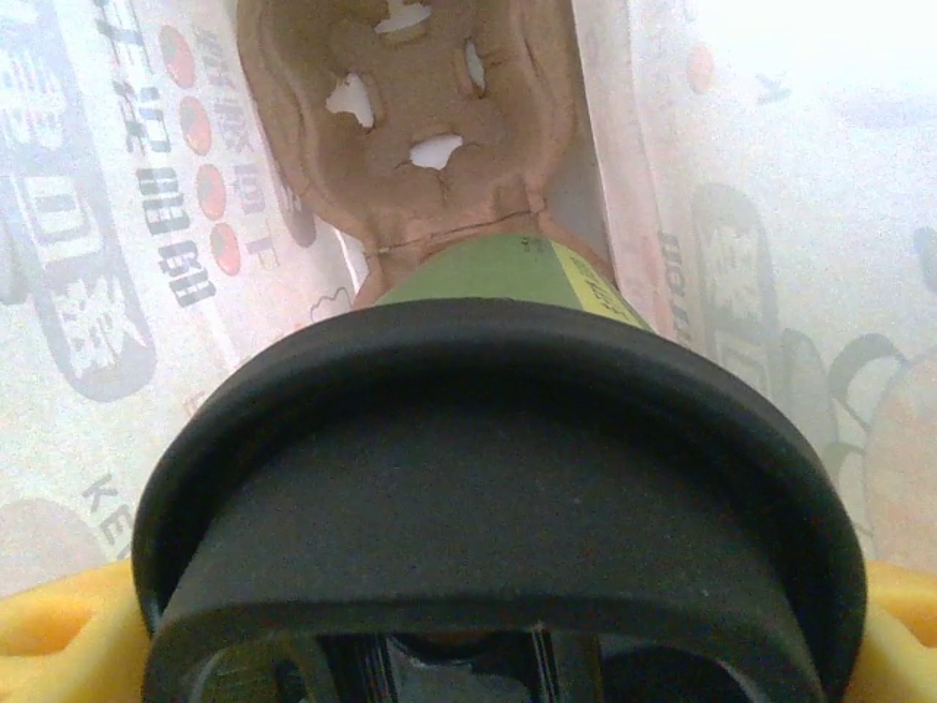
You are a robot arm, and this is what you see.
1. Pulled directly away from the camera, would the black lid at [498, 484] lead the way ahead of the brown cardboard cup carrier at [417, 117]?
no
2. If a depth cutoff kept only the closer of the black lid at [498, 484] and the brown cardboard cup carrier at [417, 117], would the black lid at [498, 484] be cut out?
no
